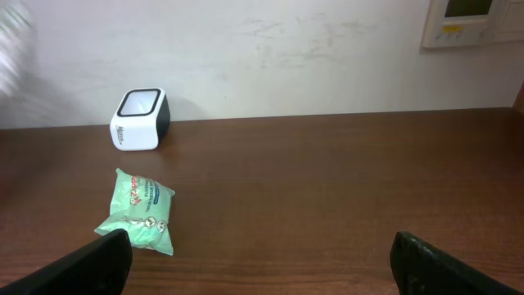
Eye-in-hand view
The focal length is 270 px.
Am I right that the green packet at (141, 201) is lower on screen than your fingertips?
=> no
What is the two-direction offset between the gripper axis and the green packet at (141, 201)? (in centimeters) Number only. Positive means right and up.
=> (-13.8, -11.3)
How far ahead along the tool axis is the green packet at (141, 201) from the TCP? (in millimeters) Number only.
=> 179
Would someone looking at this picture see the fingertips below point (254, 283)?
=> no
